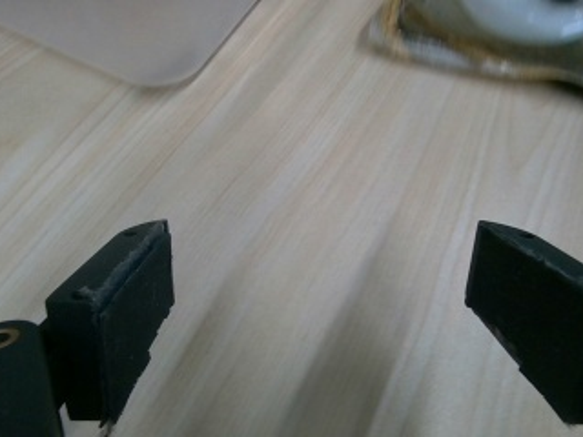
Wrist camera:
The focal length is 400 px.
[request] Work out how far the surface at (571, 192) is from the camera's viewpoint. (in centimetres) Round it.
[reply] 16
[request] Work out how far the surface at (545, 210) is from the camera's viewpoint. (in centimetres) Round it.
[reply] 16
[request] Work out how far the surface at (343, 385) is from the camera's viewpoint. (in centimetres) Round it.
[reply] 12
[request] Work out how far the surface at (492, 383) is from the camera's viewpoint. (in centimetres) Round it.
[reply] 12
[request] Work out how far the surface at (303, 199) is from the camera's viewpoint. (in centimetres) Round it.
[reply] 15
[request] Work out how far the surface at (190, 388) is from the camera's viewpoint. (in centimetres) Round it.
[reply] 11
